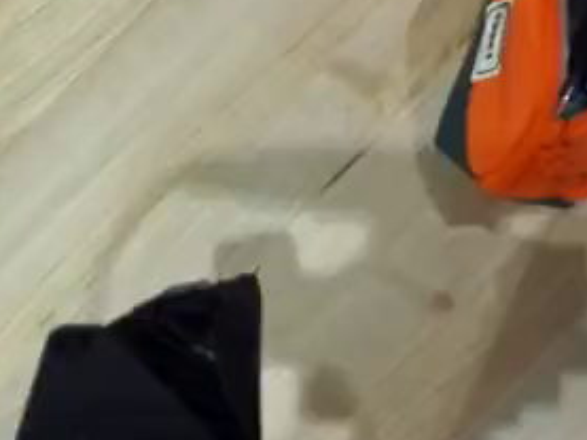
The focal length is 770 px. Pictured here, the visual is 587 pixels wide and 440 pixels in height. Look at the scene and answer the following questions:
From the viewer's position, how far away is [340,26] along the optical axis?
16.16 inches

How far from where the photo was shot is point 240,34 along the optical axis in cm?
41.2

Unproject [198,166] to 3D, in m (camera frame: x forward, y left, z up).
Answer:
(0.407, 0.051, 0.029)

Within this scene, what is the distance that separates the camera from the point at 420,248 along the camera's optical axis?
1.310 ft

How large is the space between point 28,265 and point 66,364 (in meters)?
0.27

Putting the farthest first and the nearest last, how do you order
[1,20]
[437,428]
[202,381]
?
[1,20] > [437,428] > [202,381]

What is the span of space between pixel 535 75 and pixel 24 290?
274mm

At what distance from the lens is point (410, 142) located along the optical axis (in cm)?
40.4

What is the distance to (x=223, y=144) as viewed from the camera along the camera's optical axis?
1.338 feet

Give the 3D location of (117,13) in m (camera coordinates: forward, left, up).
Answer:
(0.416, 0.095, 0.111)

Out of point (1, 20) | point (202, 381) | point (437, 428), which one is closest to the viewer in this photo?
point (202, 381)

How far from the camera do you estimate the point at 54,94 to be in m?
0.41

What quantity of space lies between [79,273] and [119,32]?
132mm

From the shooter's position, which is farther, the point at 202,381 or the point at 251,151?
the point at 251,151

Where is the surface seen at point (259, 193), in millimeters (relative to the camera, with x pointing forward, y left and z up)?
(405, 18, 14)

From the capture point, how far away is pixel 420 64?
40.7 centimetres

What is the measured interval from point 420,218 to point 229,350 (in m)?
0.25

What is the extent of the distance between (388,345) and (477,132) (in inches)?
4.56

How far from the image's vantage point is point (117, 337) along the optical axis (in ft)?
0.53

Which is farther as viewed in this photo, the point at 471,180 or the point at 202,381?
the point at 471,180

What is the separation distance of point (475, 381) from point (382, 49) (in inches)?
7.01

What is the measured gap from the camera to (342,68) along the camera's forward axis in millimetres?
409
